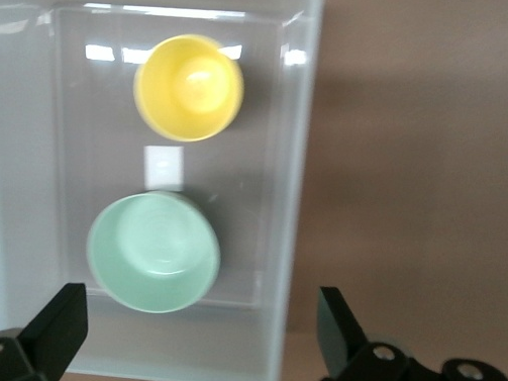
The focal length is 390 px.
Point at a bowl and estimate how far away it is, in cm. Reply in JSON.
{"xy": [155, 252], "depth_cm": 41.1}
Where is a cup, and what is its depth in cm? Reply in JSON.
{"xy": [190, 87], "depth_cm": 36.8}
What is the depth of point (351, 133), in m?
0.372
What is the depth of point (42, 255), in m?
0.391
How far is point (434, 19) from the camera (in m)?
0.346
